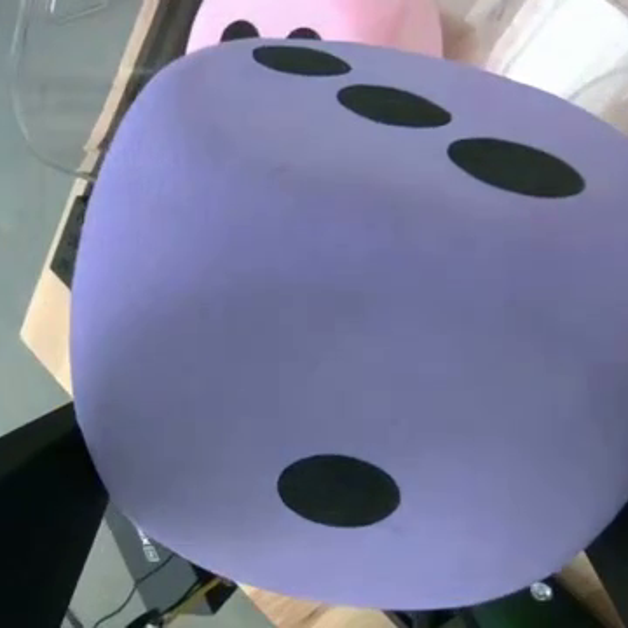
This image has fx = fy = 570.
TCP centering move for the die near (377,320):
0.1 centimetres right and 3.3 centimetres up.
